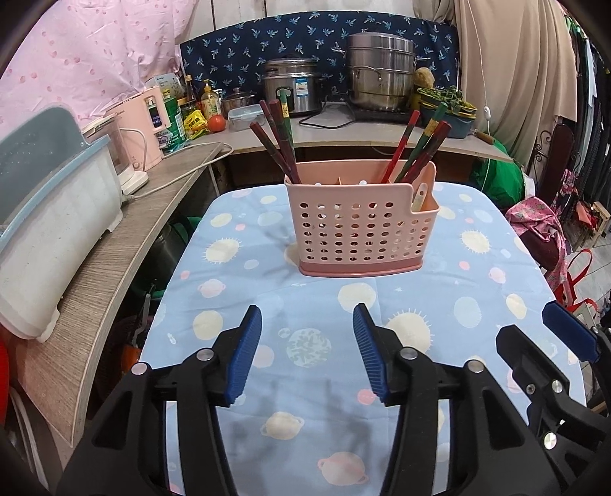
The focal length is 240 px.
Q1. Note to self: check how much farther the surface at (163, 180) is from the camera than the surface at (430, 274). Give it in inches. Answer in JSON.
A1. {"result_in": 6.9}

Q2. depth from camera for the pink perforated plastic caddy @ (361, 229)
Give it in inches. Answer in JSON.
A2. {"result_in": 10.6}

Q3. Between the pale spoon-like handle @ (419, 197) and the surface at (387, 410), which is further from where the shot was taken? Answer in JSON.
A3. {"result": "pale spoon-like handle @ (419, 197)"}

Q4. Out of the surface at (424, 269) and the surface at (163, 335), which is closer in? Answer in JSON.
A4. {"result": "surface at (163, 335)"}

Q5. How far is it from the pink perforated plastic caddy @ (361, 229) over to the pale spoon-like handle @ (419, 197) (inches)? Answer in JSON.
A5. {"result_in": 4.2}

